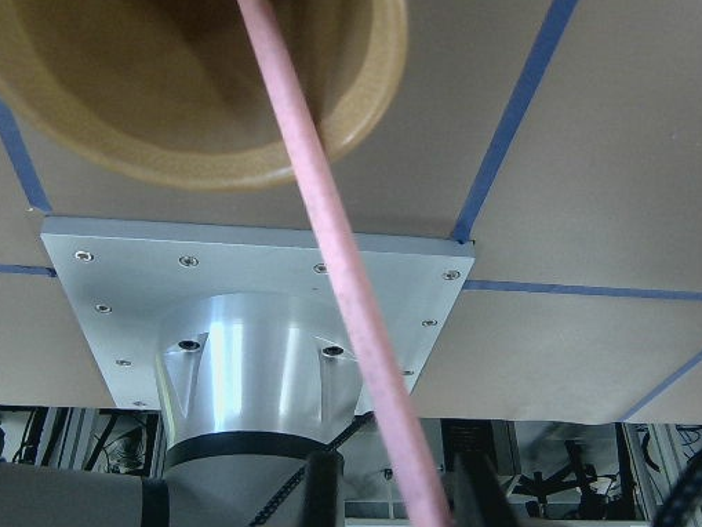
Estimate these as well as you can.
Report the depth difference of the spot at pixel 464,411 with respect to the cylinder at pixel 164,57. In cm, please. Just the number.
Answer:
44
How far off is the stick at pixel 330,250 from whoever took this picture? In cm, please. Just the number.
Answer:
14
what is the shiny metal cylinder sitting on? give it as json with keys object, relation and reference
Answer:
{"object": "shiny metal cylinder", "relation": "on", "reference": "flat metal plate with screws"}
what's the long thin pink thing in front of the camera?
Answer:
a pink stick or handle
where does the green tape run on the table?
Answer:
the tape isn't green, it's blue, and it runs in strips across the brown tabletop.
